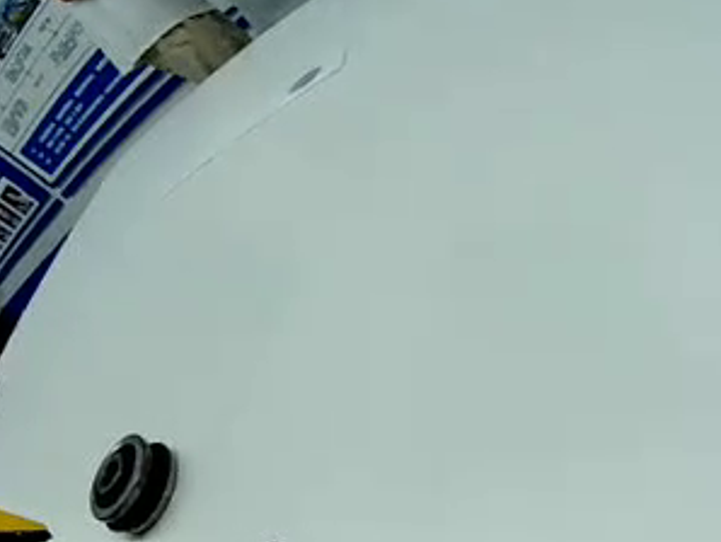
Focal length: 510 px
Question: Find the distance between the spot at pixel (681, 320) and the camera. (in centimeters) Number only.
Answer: 11.2

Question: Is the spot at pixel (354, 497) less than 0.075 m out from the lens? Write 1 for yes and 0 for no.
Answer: 0

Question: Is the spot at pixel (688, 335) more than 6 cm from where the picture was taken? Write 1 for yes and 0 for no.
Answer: 1

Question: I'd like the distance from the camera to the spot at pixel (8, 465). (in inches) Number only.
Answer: 13.7

